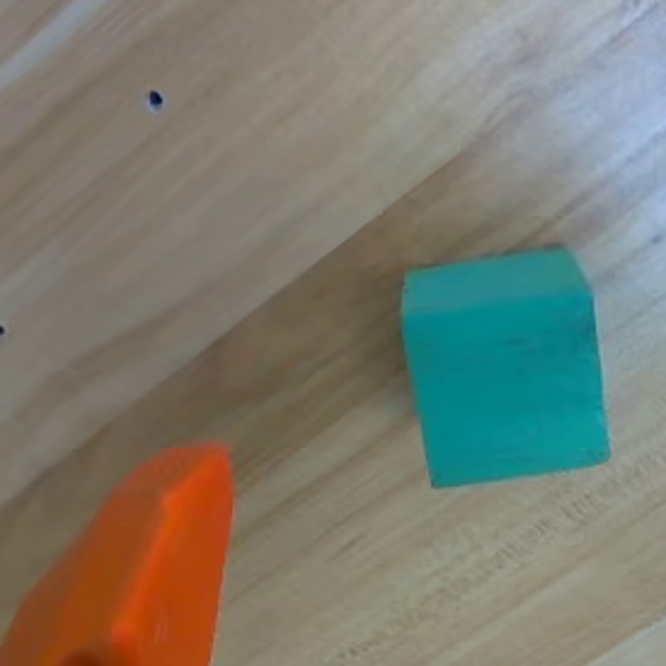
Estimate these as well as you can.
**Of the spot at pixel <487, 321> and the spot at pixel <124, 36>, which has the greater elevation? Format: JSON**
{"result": "spot at pixel <487, 321>"}

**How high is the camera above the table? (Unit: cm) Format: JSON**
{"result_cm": 23.1}

